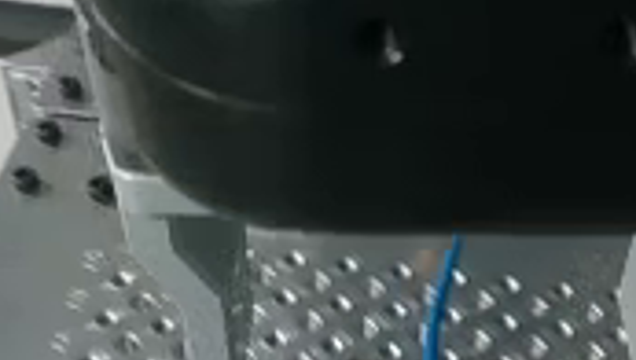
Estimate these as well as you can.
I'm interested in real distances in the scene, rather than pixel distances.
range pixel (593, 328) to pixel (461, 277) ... 52 mm
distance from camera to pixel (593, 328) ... 390 mm
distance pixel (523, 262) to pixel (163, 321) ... 135 mm
